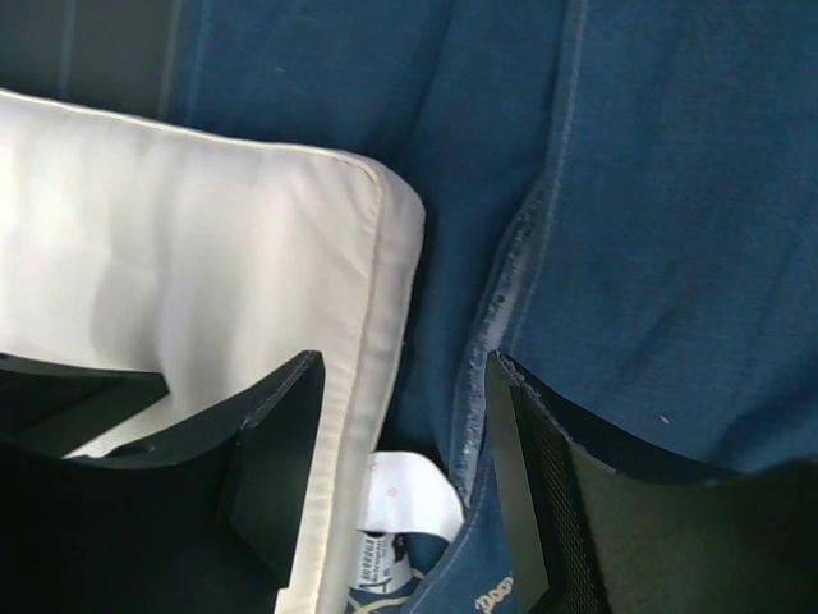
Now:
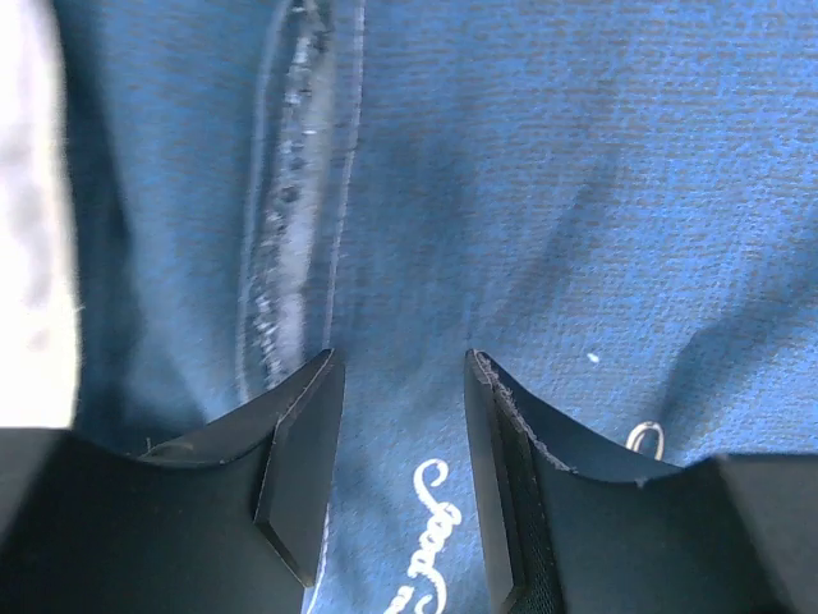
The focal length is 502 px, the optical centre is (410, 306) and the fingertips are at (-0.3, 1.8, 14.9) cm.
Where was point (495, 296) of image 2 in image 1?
[604, 370]
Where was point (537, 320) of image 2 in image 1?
[628, 388]
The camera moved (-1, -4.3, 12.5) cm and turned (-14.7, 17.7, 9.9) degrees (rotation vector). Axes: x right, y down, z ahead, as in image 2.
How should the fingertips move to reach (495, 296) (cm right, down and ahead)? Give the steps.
Same point in image 1: (604, 370)
Lens distortion: small
With the camera's turn undone = (604, 370) rotated by (14.7, -17.7, -9.9) degrees = (437, 221)
Disparity in y = 221 − 296 = -75 px
Pixels from centre = 221 − 306 = -85 px
Depth = (focal length × move down − pixels from centre × move ahead) / disparity = (502 × (-4.3) − (-85) × 12.5) / (-75) = (-2158.6 − (-1062.5)) / (-75) = -1096.1 / (-75) = 14.6 cm
Right of the camera = (x − centre x) × depth / focal length = (495 − 410) × 14.6 / 502 = 2.5 cm
Down from the camera = (y − centre y) × depth / focal length = (296 − 306) × 14.6 / 502 = -0.3 cm
Offset = (right, down, depth) − fingertips = (2.5, -0.3, 14.6) − (-0.3, 1.8, 14.9) = (2.8, -2.1, -0.3) cm
Between the fingers? maybe
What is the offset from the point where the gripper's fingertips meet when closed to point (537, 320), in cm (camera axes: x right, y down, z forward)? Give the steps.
Same point in image 1: (628, 388)
Lens distortion: small
With the camera's turn undone = (628, 388) rotated by (14.7, -17.7, -9.9) degrees = (460, 234)
Disparity in y = 234 − 320 = -86 px
Pixels from centre = 234 − 306 = -72 px
Depth = (focal length × move down − pixels from centre × move ahead) / disparity = (502 × (-4.3) − (-72) × 12.5) / (-86) = (-2158.6 − (-900)) / (-86) = -1258.6 / (-86) = 14.6 cm
Right of the camera = (x − centre x) × depth / focal length = (537 − 410) × 14.6 / 502 = 3.7 cm
Down from the camera = (y − centre y) × depth / focal length = (320 − 306) × 14.6 / 502 = 0.4 cm
Offset = (right, down, depth) − fingertips = (3.7, 0.4, 14.6) − (-0.3, 1.8, 14.9) = (4.0, -1.4, -0.3) cm
Between the fingers? maybe
